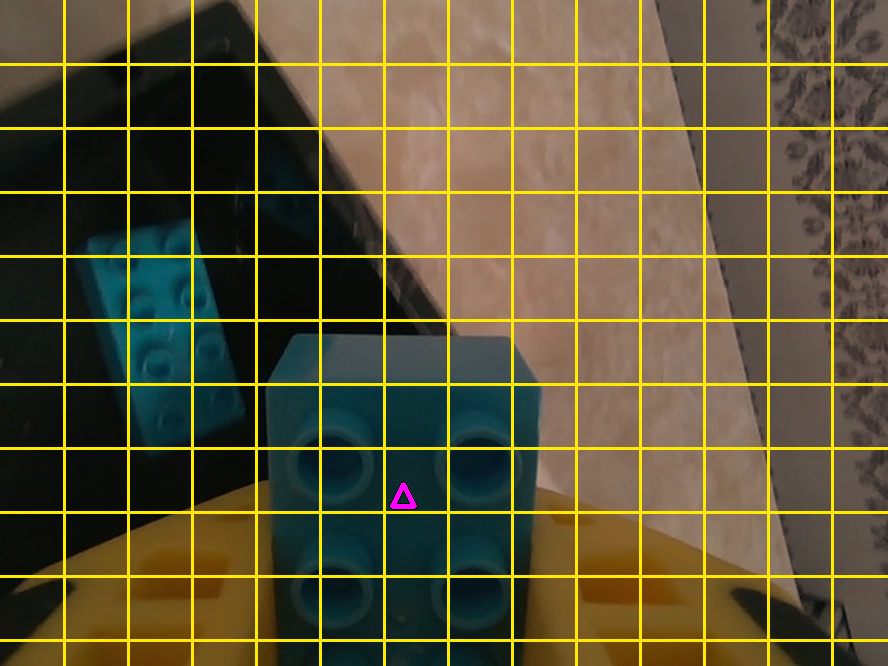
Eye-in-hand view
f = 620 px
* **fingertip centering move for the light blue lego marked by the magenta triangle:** Right: 0.0 centimetres / up: 1.9 centimetres
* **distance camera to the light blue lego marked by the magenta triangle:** 7.3 centimetres
